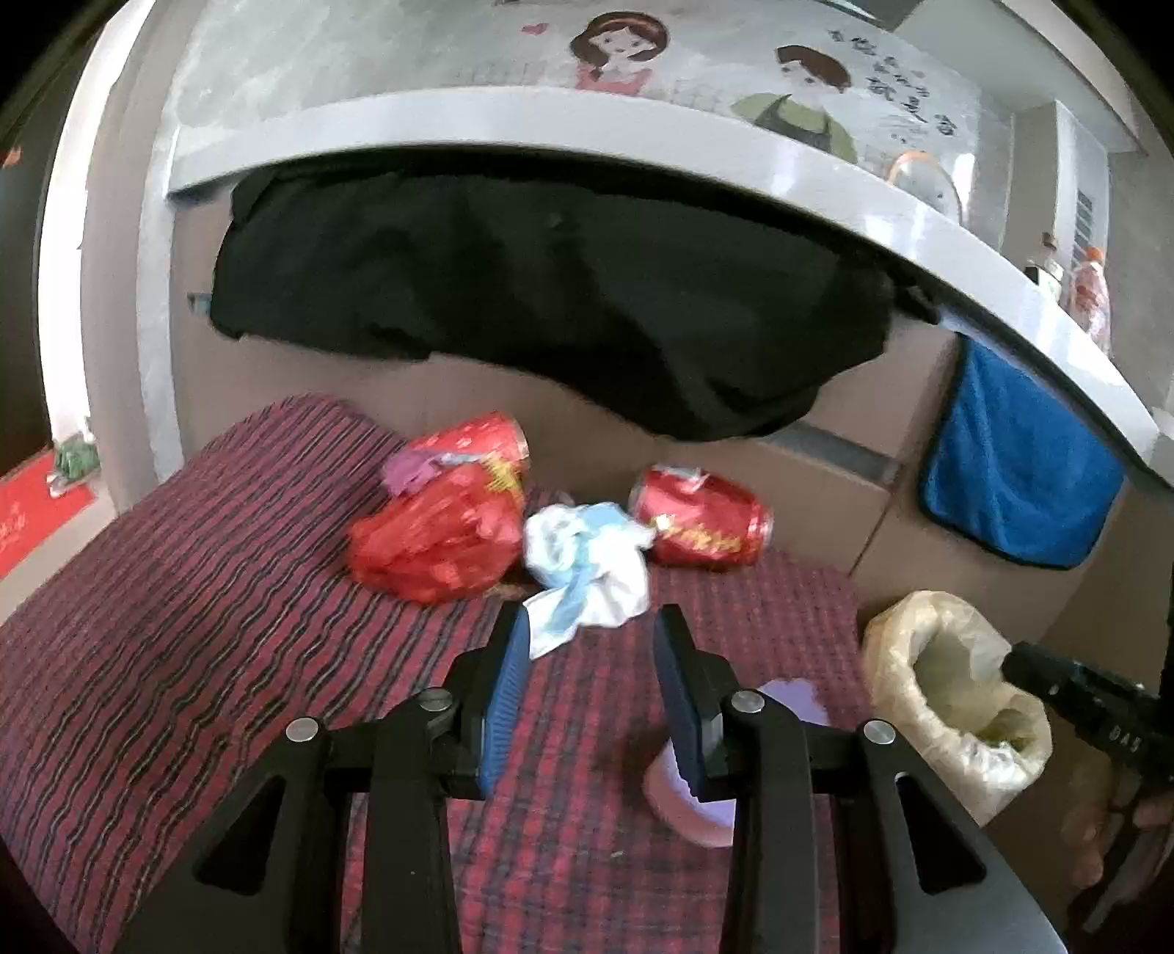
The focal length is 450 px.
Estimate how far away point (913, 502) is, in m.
0.338
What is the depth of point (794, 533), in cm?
38.1
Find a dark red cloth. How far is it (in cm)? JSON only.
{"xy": [213, 617], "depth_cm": 19.0}
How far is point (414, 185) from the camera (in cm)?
29.0
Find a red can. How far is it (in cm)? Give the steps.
Location: (711, 521)
Endpoints: (697, 565), (704, 471)
Span in the image = √((704 - 697)² + (565 - 471)²) = 94 px
Real span ≈ 7.5 cm
Depth = focal length × real span / span in the image = 450 × 7.5 / 94 = 35.9 cm
